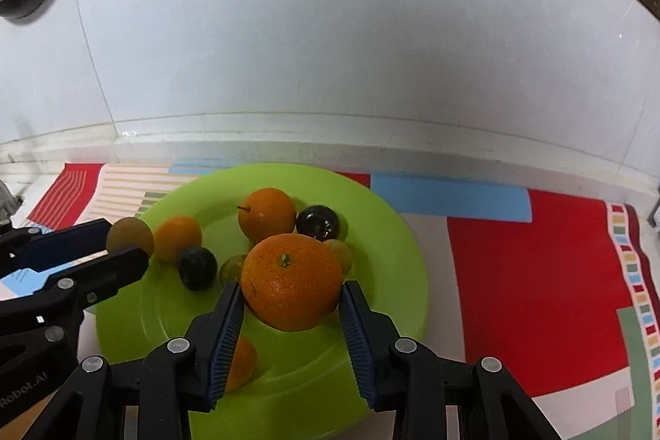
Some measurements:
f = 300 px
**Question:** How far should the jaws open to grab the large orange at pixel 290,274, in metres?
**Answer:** approx. 0.038 metres

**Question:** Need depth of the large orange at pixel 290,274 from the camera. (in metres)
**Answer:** approx. 0.103 metres

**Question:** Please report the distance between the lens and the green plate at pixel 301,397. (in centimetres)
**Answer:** approx. 12.9 centimetres

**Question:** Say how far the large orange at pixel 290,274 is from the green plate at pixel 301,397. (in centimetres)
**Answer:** approx. 7.7 centimetres

